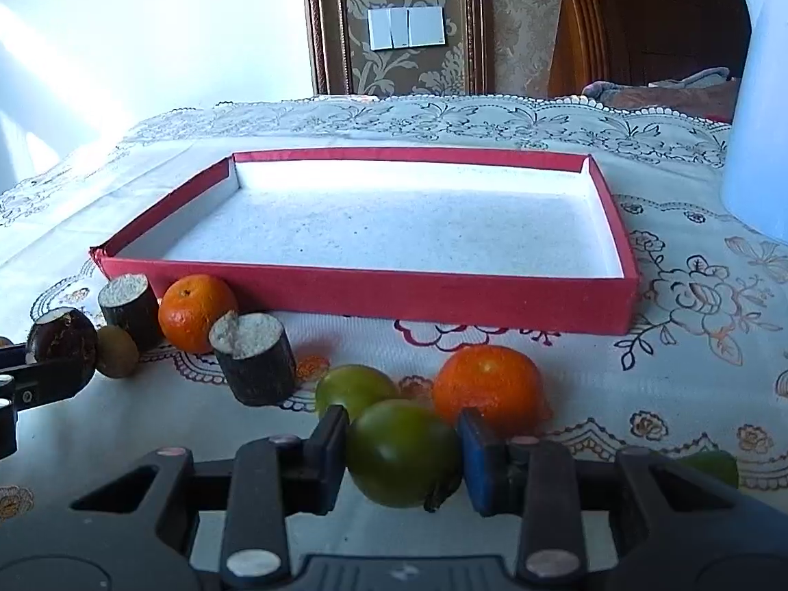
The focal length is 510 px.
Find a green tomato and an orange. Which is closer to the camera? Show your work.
Green tomato: at (402, 462), depth ≈ 12.2 cm
Orange: at (487, 383), depth ≈ 18.6 cm
Compare the depths: 12.2 < 18.6
Closer: green tomato
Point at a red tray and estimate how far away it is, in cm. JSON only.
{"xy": [364, 298], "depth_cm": 26.1}
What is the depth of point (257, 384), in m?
0.216
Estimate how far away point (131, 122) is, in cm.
91.3
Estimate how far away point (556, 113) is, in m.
0.617
